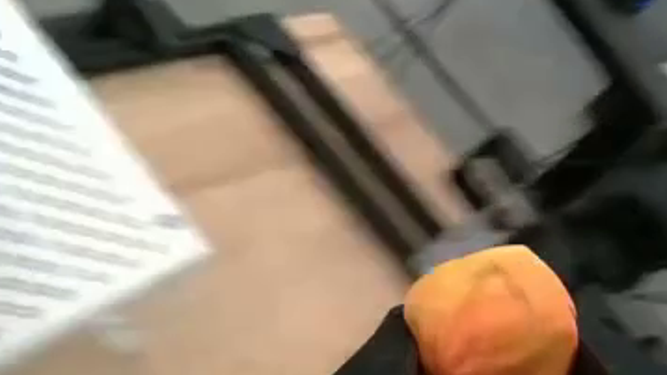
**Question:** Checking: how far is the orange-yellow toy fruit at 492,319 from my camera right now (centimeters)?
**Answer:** Approximately 8.7 centimeters.

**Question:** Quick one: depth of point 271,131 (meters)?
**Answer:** Approximately 0.602 meters.

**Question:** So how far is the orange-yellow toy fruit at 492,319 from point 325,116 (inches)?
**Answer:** Approximately 22.0 inches.

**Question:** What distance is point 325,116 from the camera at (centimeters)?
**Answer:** Approximately 63.7 centimeters.

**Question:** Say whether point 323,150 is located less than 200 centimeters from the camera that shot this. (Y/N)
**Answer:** Y.

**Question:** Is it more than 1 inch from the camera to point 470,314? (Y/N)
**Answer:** Y.

